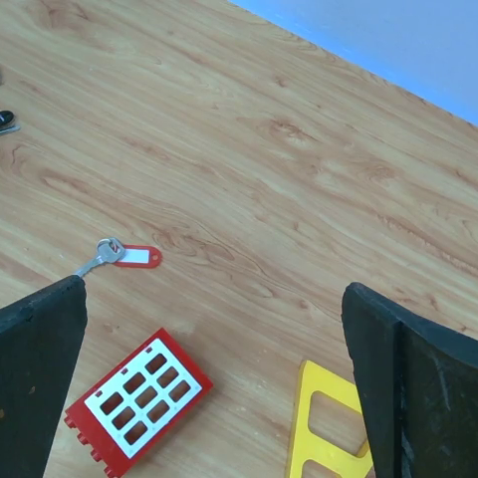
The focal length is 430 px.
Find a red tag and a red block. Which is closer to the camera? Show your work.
Red tag: at (142, 256), depth ~ 40.6 cm
Red block: at (121, 415), depth ~ 32.2 cm
Comparison: 32.2 < 40.6
Answer: red block
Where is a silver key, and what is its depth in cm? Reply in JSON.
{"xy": [110, 248], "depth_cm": 40.3}
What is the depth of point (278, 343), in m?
0.396
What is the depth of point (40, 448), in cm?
11.1
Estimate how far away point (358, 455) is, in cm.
35.9
